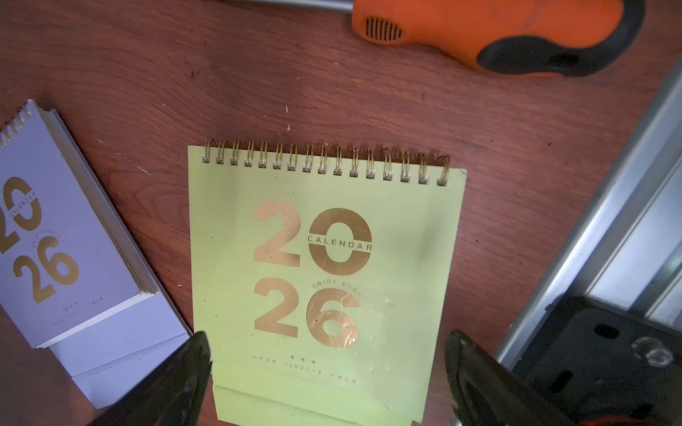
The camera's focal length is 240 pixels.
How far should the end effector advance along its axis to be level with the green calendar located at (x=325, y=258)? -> 1.9 in ahead.
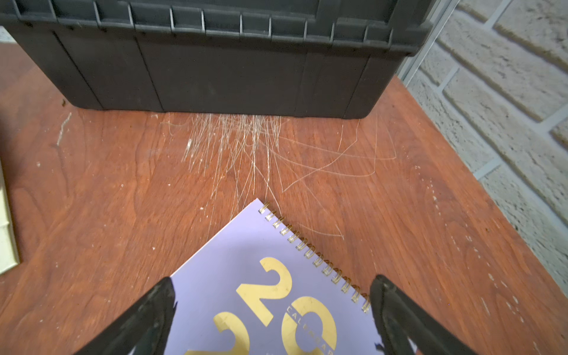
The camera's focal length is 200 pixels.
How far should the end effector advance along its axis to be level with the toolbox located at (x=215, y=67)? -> 6.5 in ahead.
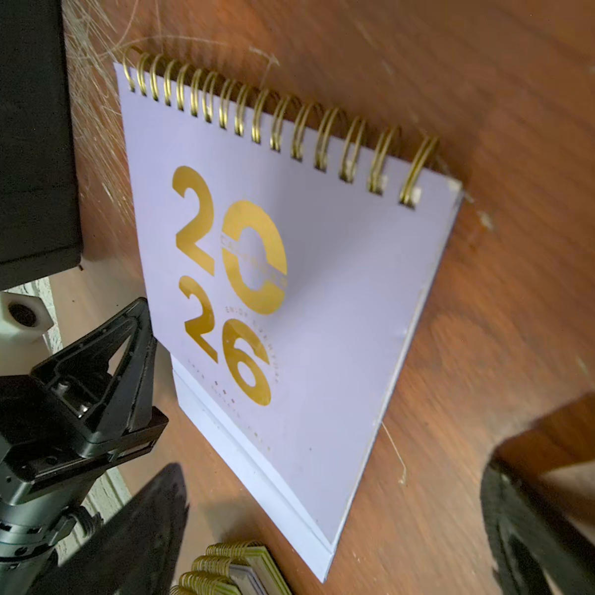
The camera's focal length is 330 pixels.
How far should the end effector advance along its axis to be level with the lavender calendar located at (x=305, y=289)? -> 1.7 in ahead.
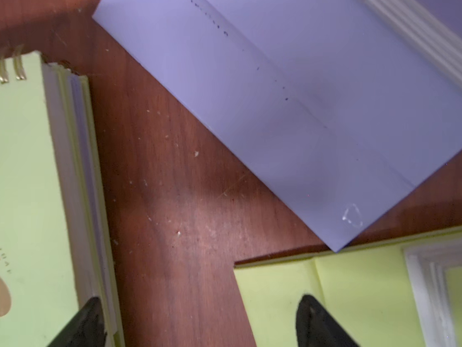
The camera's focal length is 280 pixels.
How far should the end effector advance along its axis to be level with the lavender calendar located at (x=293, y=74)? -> 2.2 in ahead.
